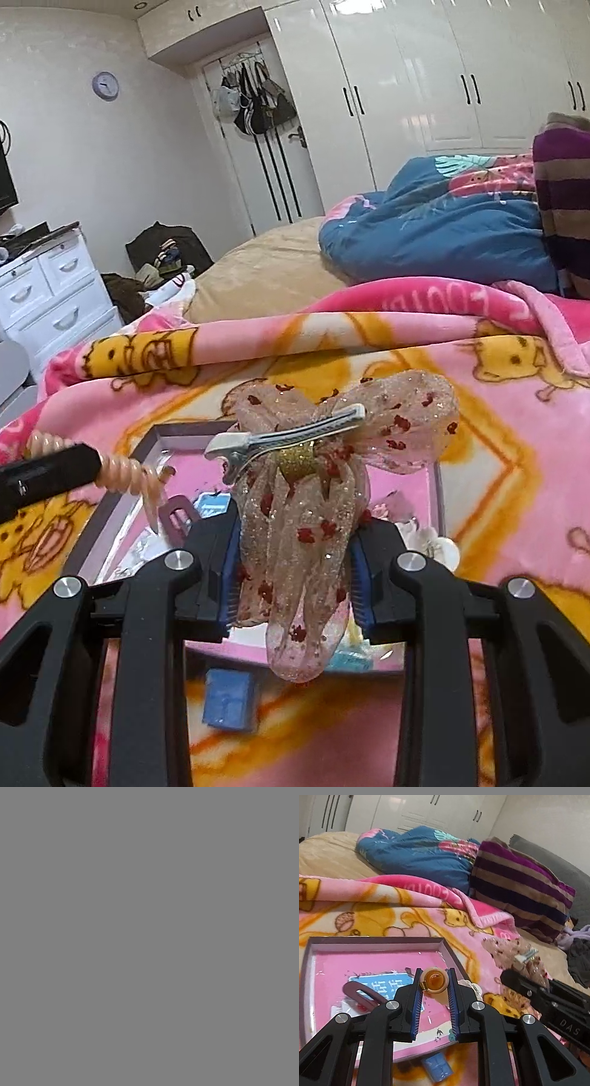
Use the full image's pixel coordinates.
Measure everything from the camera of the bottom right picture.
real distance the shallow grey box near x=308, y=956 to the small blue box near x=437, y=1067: 278 millimetres
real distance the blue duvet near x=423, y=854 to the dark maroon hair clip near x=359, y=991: 548 millimetres
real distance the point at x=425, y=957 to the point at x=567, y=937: 941 millimetres
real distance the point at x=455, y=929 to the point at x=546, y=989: 378 millimetres
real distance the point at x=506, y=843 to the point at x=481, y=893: 2320 millimetres
